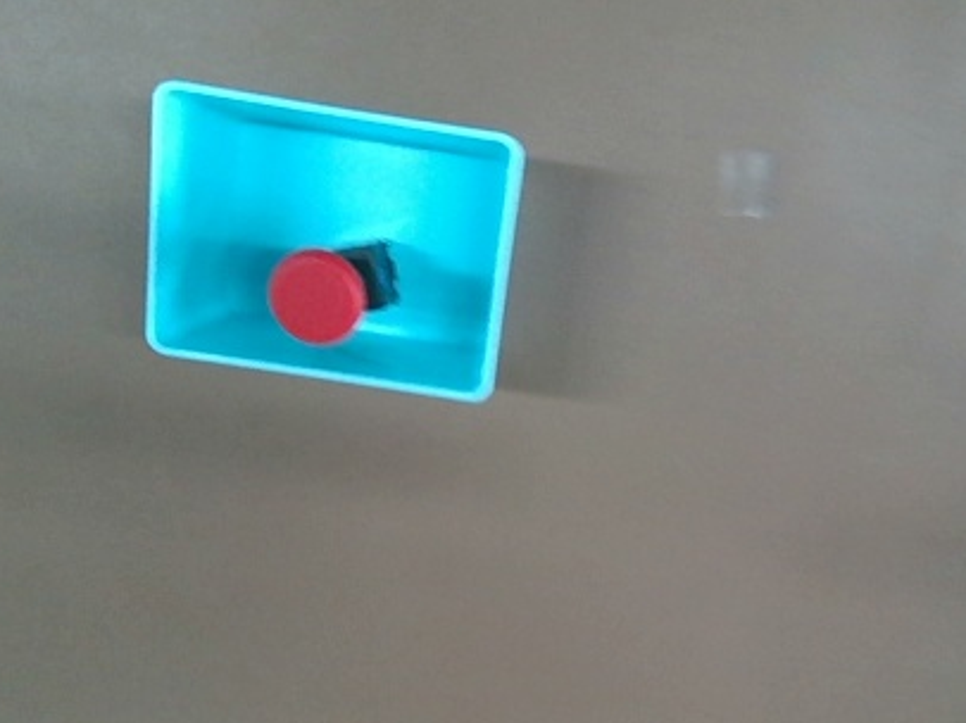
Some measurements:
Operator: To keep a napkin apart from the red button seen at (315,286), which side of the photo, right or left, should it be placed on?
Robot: right
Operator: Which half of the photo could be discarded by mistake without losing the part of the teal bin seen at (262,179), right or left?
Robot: right
